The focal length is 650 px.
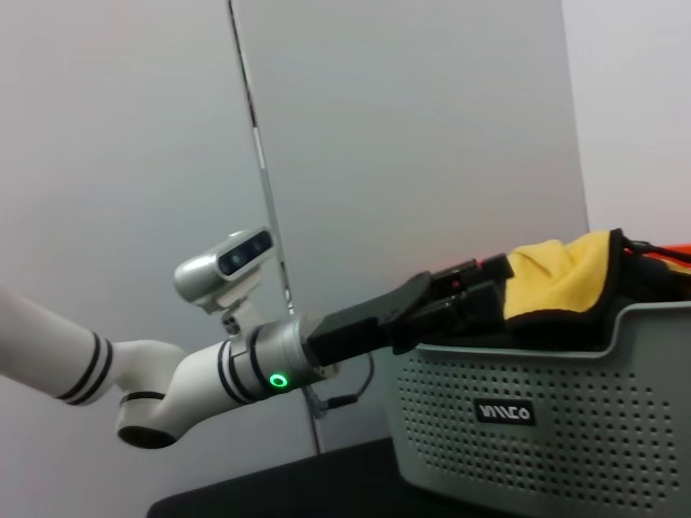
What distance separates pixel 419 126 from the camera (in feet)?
2.532

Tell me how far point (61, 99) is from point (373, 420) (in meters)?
0.500

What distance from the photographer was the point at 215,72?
73.3 centimetres

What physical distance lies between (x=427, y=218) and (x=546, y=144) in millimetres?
172

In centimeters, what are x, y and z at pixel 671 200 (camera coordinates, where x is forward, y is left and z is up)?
(72.3, -34.8, 6.6)

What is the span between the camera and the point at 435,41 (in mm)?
765

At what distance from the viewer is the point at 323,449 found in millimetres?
766

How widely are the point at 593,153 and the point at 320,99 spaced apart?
33.1 cm

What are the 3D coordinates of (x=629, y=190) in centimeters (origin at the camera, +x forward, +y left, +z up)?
(75.9, -31.9, 8.1)

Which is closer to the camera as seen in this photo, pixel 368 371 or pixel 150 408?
pixel 150 408

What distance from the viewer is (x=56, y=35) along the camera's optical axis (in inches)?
27.82

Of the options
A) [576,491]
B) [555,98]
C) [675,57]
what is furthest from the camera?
[555,98]

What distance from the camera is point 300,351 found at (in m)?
0.476

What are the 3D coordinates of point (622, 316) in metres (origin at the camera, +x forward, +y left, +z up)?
(0.448, -0.183, -0.038)

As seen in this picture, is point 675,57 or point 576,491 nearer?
point 576,491

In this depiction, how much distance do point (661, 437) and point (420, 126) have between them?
0.443m

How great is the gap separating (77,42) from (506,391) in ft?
1.872

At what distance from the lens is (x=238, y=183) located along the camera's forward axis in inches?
29.45

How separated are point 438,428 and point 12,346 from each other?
1.162 ft

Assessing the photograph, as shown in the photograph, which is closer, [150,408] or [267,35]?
[150,408]

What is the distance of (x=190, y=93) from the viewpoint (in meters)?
0.731

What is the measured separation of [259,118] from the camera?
2.446 ft

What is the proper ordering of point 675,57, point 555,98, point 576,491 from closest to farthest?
point 576,491, point 675,57, point 555,98
